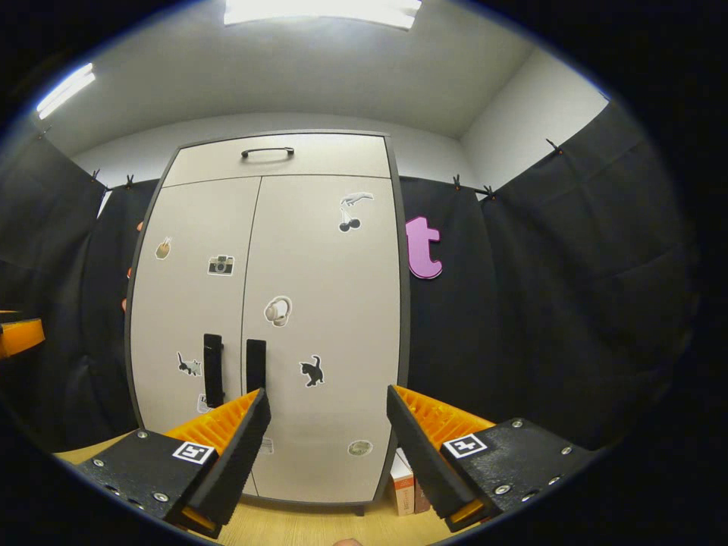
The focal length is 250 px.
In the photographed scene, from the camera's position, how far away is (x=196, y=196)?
15.77 inches

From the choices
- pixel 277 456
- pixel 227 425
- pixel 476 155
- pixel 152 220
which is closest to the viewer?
pixel 227 425

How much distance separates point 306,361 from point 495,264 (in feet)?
2.990

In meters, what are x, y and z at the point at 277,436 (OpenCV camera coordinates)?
(-0.133, 0.320, 0.308)

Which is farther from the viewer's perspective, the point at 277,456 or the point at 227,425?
the point at 277,456

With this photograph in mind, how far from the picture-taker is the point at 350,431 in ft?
1.077

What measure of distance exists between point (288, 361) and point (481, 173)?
5.980 feet

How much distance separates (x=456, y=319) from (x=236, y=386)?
876 mm

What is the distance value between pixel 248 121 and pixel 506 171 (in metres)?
1.971

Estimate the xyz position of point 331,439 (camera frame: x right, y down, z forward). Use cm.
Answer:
(-4.0, 32.1, 32.0)

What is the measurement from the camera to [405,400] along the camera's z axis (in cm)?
12.8

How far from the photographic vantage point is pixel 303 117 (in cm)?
158.1

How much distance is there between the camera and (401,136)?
170.8cm

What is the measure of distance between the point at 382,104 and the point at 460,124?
698 millimetres

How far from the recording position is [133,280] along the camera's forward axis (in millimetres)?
330

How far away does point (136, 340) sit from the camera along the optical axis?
302 millimetres

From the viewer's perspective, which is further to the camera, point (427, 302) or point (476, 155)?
point (476, 155)

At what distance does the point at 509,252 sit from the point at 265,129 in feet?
6.198

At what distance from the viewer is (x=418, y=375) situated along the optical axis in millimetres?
875

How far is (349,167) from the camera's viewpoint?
467 millimetres

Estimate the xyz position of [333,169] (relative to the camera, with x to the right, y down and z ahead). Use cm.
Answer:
(-5.6, -24.3, 45.9)

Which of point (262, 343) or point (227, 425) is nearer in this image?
point (227, 425)

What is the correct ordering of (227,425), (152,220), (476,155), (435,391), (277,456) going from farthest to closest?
(476,155)
(435,391)
(152,220)
(277,456)
(227,425)
